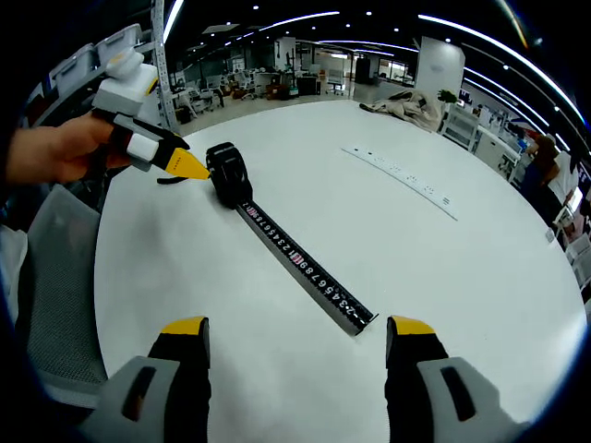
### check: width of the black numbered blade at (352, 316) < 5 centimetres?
Yes

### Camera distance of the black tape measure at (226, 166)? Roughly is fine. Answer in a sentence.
The estimated depth of the black tape measure at (226, 166) from the camera is 24 centimetres.

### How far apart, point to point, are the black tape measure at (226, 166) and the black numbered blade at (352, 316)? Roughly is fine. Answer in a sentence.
The distance from the black tape measure at (226, 166) to the black numbered blade at (352, 316) is 24 centimetres.

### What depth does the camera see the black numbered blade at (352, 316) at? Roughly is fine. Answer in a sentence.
The black numbered blade at (352, 316) has a depth from the camera of 17 centimetres.

